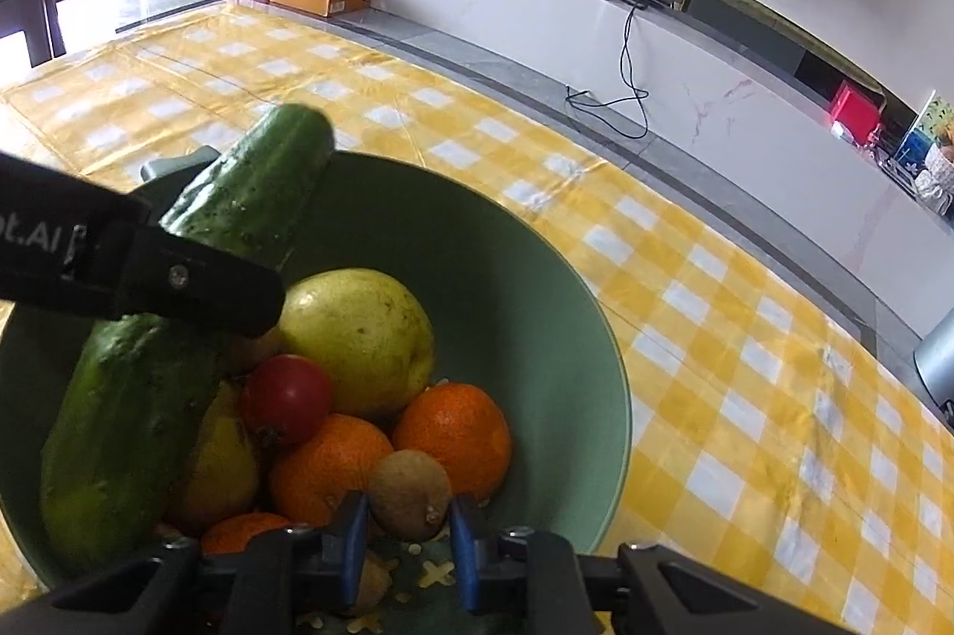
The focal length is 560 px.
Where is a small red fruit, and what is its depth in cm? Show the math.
Position in the image: (284, 405)
Opposite edges: (239, 400), (332, 400)
Size in the image = 332 - 239 = 93 px
Actual size ≈ 3.0 cm
Distance from the camera = focal length · actual size / size in the image = 560 · 3.0 / 93 = 18.1 cm
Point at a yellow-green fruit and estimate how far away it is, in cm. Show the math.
Position in the image: (354, 321)
Opposite edges: (313, 277), (410, 398)
Size in the image = √((410 - 313)² + (398 - 277)²) = 155 px
Actual size ≈ 5.7 cm
Distance from the camera = focal length · actual size / size in the image = 560 · 5.7 / 155 = 20.6 cm
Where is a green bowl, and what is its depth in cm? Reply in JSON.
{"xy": [523, 331], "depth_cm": 21.4}
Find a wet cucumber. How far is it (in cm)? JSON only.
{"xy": [144, 381], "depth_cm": 12.3}
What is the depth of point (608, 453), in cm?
15.6
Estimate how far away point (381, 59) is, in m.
0.460
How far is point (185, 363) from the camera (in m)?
0.129
